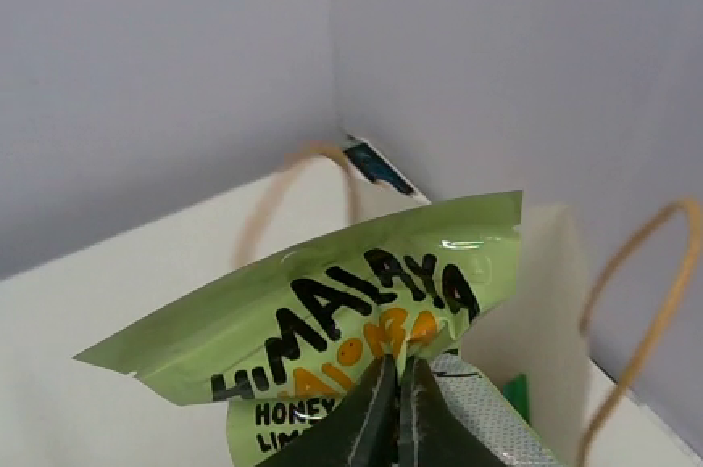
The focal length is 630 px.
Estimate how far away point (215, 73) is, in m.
0.638
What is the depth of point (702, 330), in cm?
47.7
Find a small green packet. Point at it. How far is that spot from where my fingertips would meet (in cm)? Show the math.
Where the fingertips would meet: pixel (399, 374), depth ≈ 14.9 cm
Small green packet: pixel (273, 342), depth ≈ 14.6 cm
Ahead = object depth − fingertip depth = 14.6 − 14.9 = -0.3 cm
Right of the fingertips ≈ -2.9 cm
Down from the fingertips ≈ -0.8 cm
Straight-line distance = √(ahead² + right² + down²) = √((-0.3)² + (-2.9)² + (-0.8)²) = 3.0 cm
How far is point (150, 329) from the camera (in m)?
0.146
